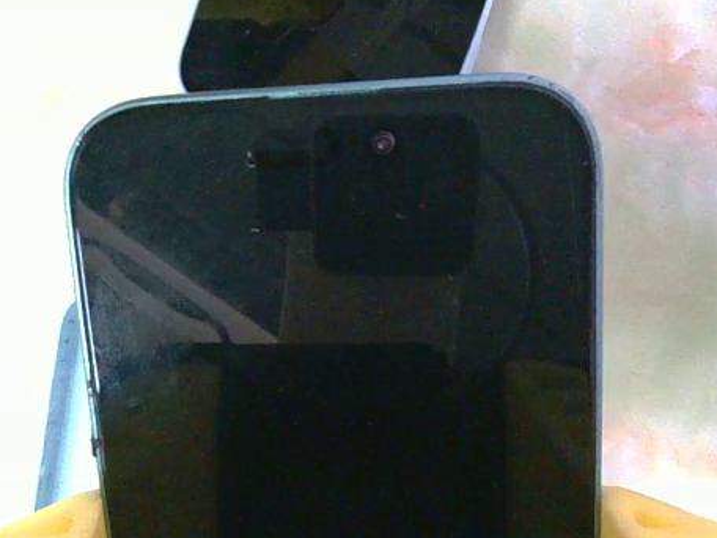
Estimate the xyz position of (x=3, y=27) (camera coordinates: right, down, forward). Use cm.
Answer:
(-9.9, -6.7, 16.8)

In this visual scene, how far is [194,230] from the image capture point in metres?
0.08

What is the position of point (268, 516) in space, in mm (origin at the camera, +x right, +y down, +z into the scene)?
(-12, 34, 82)

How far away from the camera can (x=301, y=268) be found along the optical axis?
0.08 m

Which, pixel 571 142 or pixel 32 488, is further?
pixel 32 488

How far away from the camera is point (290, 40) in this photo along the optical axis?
15.8cm

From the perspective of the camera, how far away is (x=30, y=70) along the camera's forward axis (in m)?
0.17

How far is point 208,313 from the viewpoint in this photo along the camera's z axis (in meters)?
0.08

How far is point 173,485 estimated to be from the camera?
82mm

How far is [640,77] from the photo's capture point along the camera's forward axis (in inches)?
6.63

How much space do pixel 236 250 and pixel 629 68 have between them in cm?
13.5

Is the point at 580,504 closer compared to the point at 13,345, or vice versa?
the point at 580,504

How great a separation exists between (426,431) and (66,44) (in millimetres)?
151

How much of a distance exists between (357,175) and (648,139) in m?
0.12

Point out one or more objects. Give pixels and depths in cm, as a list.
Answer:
- phone [340,383]: 8.1 cm

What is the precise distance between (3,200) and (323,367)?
13.4 cm

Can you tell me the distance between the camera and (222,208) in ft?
0.27
